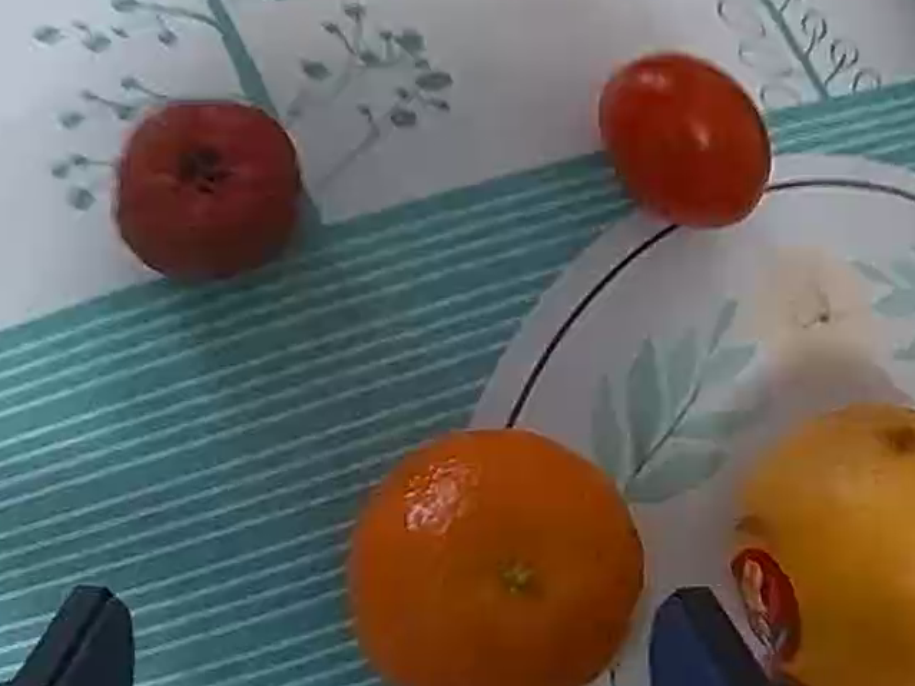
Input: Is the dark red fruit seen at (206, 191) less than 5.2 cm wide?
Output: Yep
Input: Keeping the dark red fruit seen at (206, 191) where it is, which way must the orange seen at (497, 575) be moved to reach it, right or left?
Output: left
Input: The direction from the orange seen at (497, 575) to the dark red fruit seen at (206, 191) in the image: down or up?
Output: up
